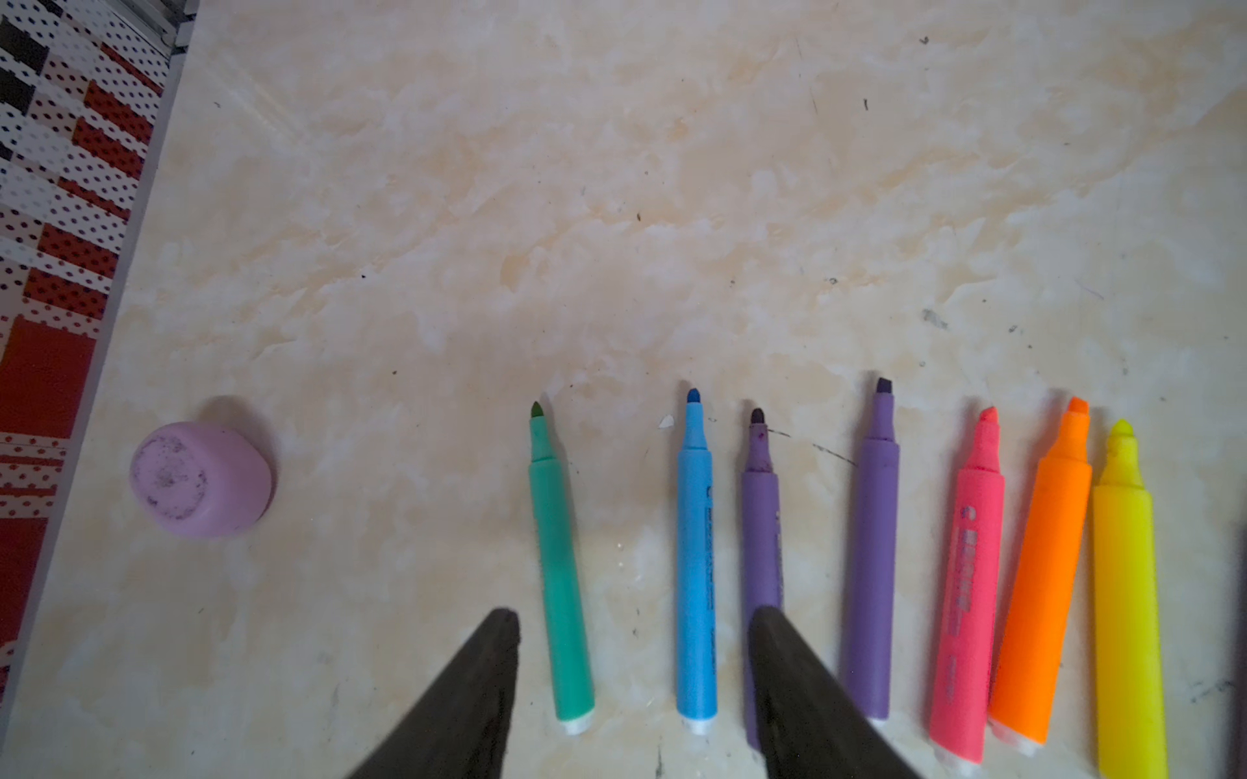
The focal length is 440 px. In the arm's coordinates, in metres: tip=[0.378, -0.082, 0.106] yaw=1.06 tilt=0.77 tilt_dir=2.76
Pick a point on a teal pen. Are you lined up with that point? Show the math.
Teal pen: at (560, 588)
Spot straight below the gripper: (658, 582)
Error right in the image ~ -0.040 m
Error up in the image ~ -0.002 m
Image right, in the arm's axes = (cos(yaw), sin(yaw)) = (cos(1.06), sin(1.06)) = (0.489, 0.872)
Image up, in the arm's axes = (-sin(yaw), cos(yaw)) = (-0.872, 0.489)
Move = error right * image right + error up * image up = -0.040 * (0.489, 0.872) + (-0.002) * (-0.872, 0.489) = (-0.018, -0.036) m
Goal = tip + move = (0.378, -0.082) + (-0.018, -0.036) = (0.360, -0.118) m
Length of the move = sqrt((-0.018)**2 + (-0.036)**2) = 0.040 m
Lined up (within 0.02 m)? 0.040 >= 0.02, so no
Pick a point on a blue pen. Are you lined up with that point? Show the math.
Blue pen: at (695, 533)
Spot straight below the gripper: (658, 582)
Error right in the image ~ 0.016 m
Error up in the image ~ 0.018 m
Image right, in the arm's axes = (cos(yaw), sin(yaw)) = (cos(1.06), sin(1.06)) = (0.489, 0.872)
Image up, in the arm's axes = (-sin(yaw), cos(yaw)) = (-0.872, 0.489)
Move = error right * image right + error up * image up = 0.016 * (0.489, 0.872) + 0.018 * (-0.872, 0.489) = (-0.008, 0.023) m
Goal = tip + move = (0.378, -0.082) + (-0.008, 0.023) = (0.370, -0.059) m
Length of the move = sqrt((-0.008)**2 + 0.023**2) = 0.024 m
Lined up (within 0.02 m)? 0.024 >= 0.02, so no
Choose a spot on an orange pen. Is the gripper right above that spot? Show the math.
Orange pen: at (1020, 712)
Spot straight below the gripper: (658, 582)
Error right in the image ~ 0.125 m
Error up in the image ~ -0.037 m
Image right, in the arm's axes = (cos(yaw), sin(yaw)) = (cos(1.06), sin(1.06)) = (0.489, 0.872)
Image up, in the arm's axes = (-sin(yaw), cos(yaw)) = (-0.872, 0.489)
Move = error right * image right + error up * image up = 0.125 * (0.489, 0.872) + (-0.037) * (-0.872, 0.489) = (0.093, 0.091) m
Goal = tip + move = (0.378, -0.082) + (0.093, 0.091) = (0.471, 0.009) m
Length of the move = sqrt(0.093**2 + 0.091**2) = 0.130 m
Lined up (within 0.02 m)? 0.130 >= 0.02, so no
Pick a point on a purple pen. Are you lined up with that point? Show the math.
Purple pen: at (872, 556)
Spot straight below the gripper: (658, 582)
Error right in the image ~ 0.083 m
Error up in the image ~ 0.011 m
Image right, in the arm's axes = (cos(yaw), sin(yaw)) = (cos(1.06), sin(1.06)) = (0.489, 0.872)
Image up, in the arm's axes = (-sin(yaw), cos(yaw)) = (-0.872, 0.489)
Move = error right * image right + error up * image up = 0.083 * (0.489, 0.872) + 0.011 * (-0.872, 0.489) = (0.031, 0.078) m
Goal = tip + move = (0.378, -0.082) + (0.031, 0.078) = (0.409, -0.004) m
Length of the move = sqrt(0.031**2 + 0.078**2) = 0.084 m
Lined up (within 0.02 m)? 0.084 >= 0.02, so no
